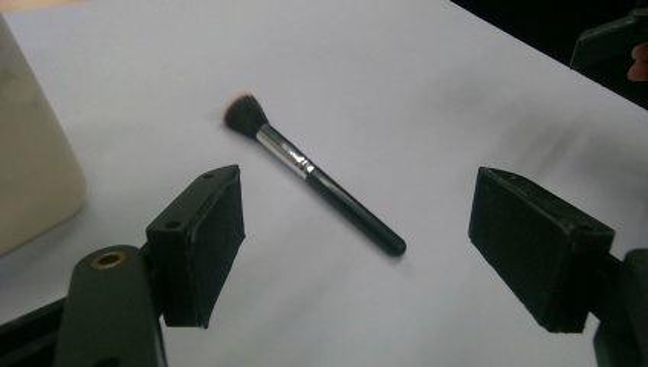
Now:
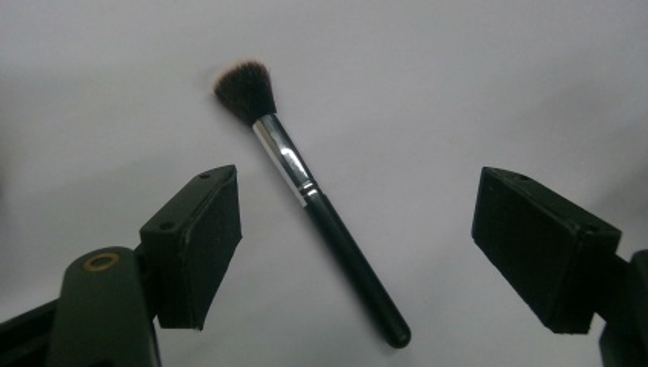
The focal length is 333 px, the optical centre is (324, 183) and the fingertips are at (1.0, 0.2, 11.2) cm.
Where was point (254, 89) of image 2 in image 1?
[251, 109]
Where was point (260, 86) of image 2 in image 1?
[256, 107]
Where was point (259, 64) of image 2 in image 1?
[252, 94]
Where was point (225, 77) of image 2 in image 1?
[231, 106]
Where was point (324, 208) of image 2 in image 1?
[323, 178]
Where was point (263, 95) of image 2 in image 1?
[260, 112]
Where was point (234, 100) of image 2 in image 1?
[239, 119]
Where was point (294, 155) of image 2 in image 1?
[289, 146]
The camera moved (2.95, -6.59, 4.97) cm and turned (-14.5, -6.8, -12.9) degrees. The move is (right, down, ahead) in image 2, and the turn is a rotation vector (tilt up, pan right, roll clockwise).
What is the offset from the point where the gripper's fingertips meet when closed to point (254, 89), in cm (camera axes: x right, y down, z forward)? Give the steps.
Match in image 1: (251, 109)
Lens distortion: small
Corrected for the turn = (251, 109) rotated by (14.5, 6.8, 12.9) degrees = (316, 4)
Parallax in y = 4 − 89 = -85 px
Pixels from centre = 4 − 183 = -179 px
Depth = (focal length × move down − pixels from centre × move ahead) ÷ parallax = (333 × (-6.59) − (-179) × 4.97) ÷ (-85) = (-2194.47 − (-889.63)) ÷ (-85) = -1304.84 ÷ (-85) = 15.4 cm
Right of the camera = (x − centre x) × depth ÷ focal length = (254 − 324) × 15.4 ÷ 333 = -3.2 cm
Down from the camera = (y − centre y) × depth ÷ focal length = (89 − 183) × 15.4 ÷ 333 = -4.3 cm
Offset = (right, down, depth) − fingertips = (-3.2, -4.3, 15.4) − (1.0, 0.2, 11.2) = (-4.2, -4.5, 4.2) cm
Would closing now pinch that exact spot? no
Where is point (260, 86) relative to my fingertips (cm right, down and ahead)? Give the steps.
Match in image 1: (256, 107)
Lens distortion: small
Corrected for the turn = (256, 107) rotated by (14.5, 6.8, 12.9) degrees = (322, 3)
Parallax in y = 3 − 86 = -83 px
Pixels from centre = 3 − 183 = -180 px
Depth = (focal length × move down − pixels from centre × move ahead) ÷ parallax = (333 × (-6.59) − (-180) × 4.97) ÷ (-83) = (-2194.47 − (-894.6)) ÷ (-83) = -1299.87 ÷ (-83) = 15.7 cm
Right of the camera = (x − centre x) × depth ÷ focal length = (260 − 324) × 15.7 ÷ 333 = -3.0 cm
Down from the camera = (y − centre y) × depth ÷ focal length = (86 − 183) × 15.7 ÷ 333 = -4.6 cm
Offset = (right, down, depth) − fingertips = (-3.0, -4.6, 15.7) − (1.0, 0.2, 11.2) = (-4.0, -4.8, 4.5) cm
Would closing now pinch that exact spot? no
